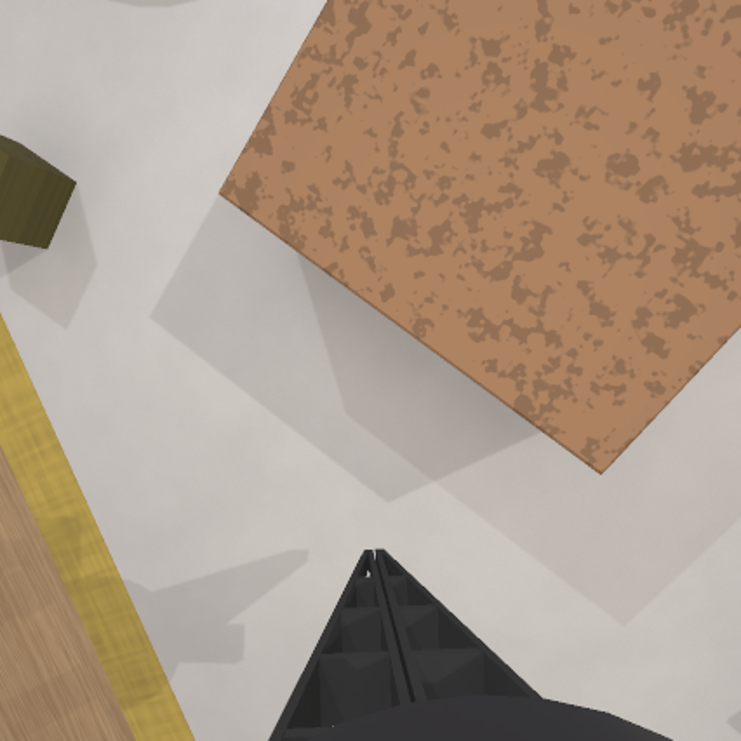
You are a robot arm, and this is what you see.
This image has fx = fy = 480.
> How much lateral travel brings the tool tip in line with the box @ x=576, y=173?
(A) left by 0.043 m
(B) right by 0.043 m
B
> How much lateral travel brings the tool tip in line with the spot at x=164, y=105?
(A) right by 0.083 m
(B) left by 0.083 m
B
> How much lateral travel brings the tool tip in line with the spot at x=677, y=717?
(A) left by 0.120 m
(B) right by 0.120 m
B
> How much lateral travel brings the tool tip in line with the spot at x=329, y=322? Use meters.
left by 0.016 m
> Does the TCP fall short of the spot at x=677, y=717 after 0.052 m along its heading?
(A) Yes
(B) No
B
